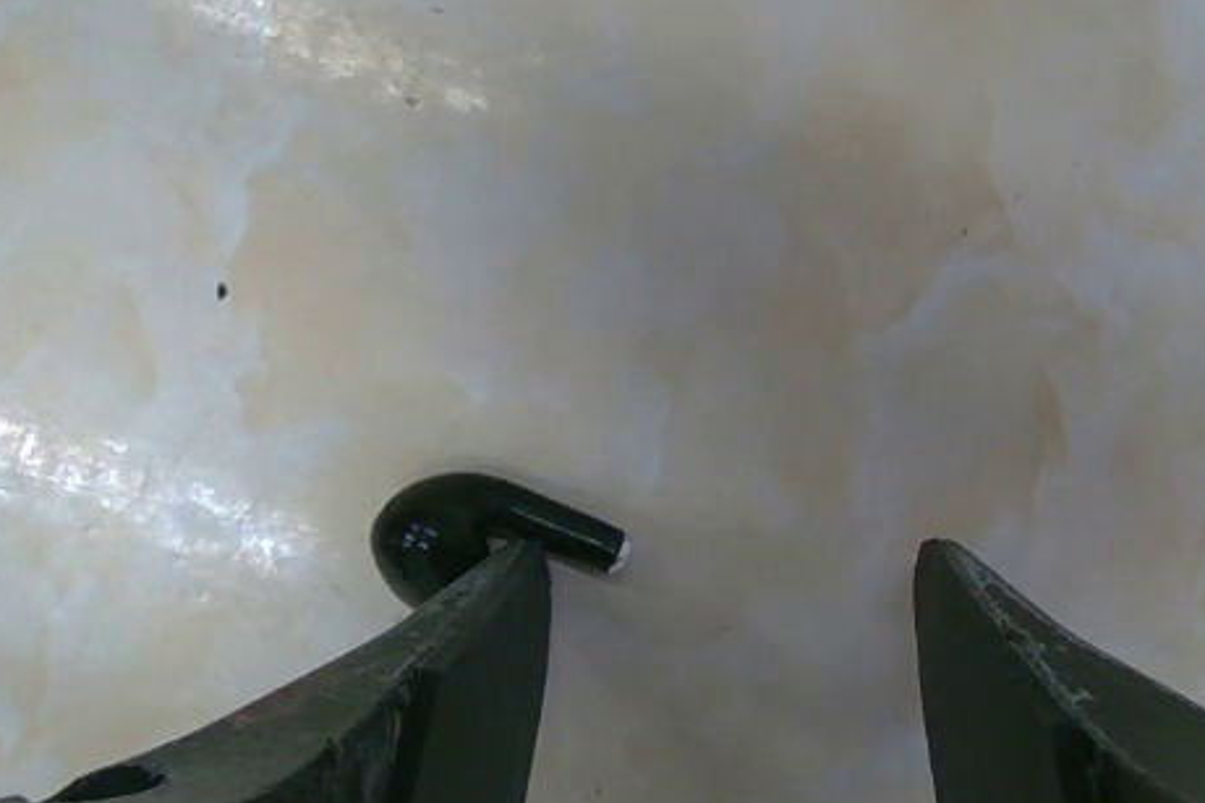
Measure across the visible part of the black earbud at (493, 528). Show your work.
Physical span ≈ 2.7 cm
Endpoints: (372, 547), (583, 515)
Span in pixels = √((583 - 372)² + (547 - 515)²) = 213 px
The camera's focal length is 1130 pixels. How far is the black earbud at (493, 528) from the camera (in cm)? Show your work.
Distance from the camera = focal length × physical span / span in pixels = 1130 × 2.7 / 213 = 14.3 cm
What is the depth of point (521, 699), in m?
0.132
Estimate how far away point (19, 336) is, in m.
0.135
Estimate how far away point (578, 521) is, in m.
0.151
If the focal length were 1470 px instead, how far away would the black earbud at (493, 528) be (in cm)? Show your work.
Distance from the camera = focal length × physical span / span in pixels = 1470 × 2.7 / 213 = 18.6 cm
